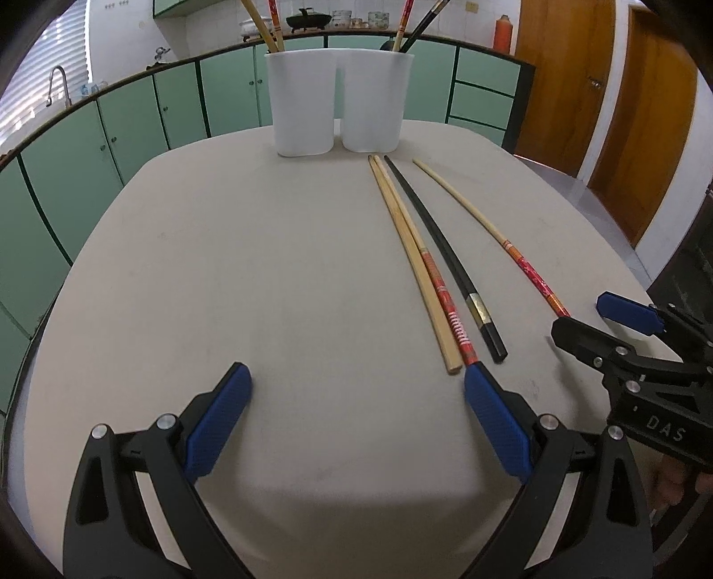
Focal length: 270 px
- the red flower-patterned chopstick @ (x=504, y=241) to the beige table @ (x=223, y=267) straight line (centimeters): 20
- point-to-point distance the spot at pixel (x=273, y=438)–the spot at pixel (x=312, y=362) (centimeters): 4
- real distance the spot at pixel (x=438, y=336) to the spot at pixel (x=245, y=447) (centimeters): 10
